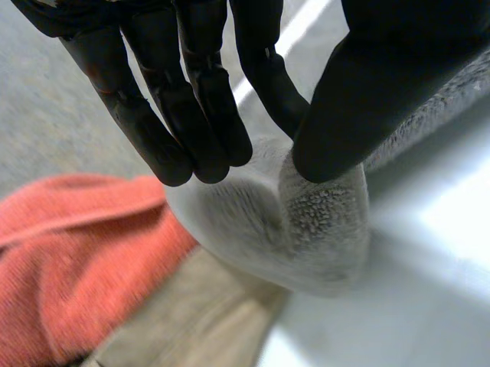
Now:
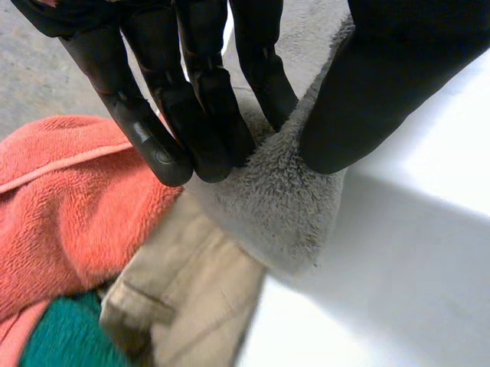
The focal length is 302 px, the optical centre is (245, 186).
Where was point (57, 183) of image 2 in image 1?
[45, 244]
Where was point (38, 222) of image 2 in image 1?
[19, 286]
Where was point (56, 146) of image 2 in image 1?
[54, 206]
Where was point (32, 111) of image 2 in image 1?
[52, 163]
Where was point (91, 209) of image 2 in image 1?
[76, 275]
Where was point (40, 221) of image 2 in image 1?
[20, 284]
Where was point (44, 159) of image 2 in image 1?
[39, 218]
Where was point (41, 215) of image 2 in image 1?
[23, 278]
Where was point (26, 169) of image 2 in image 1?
[20, 227]
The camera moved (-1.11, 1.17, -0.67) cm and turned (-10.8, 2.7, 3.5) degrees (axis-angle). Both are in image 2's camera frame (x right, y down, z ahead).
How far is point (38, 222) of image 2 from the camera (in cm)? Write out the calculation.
In image 1: (19, 286)
Lens distortion: small
Without the rotation = (19, 286) rotated by (10.8, -2.7, -3.5) degrees = (12, 242)
Shift in x = 12 − 38 = -26 px
Pixels from centre = 12 − 245 = -233 px
Depth = (focal length × move right − pixels from centre × move ahead) ÷ shift = (302 × (-1.11) − (-233) × (-0.67)) ÷ (-26) = (-335.22 − 156.11) ÷ (-26) = -491.33 ÷ (-26) = 18.9 cm
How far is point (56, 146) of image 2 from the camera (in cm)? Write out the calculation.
In image 1: (54, 206)
Lens distortion: small
Without the rotation = (54, 206) rotated by (10.8, -2.7, -3.5) degrees = (33, 161)
Shift in x = 33 − 56 = -23 px
Pixels from centre = 33 − 245 = -212 px
Depth = (focal length × move right − pixels from centre × move ahead) ÷ shift = (302 × (-1.11) − (-212) × (-0.67)) ÷ (-23) = (-335.22 − 142.04) ÷ (-23) = -477.26 ÷ (-23) = 20.8 cm
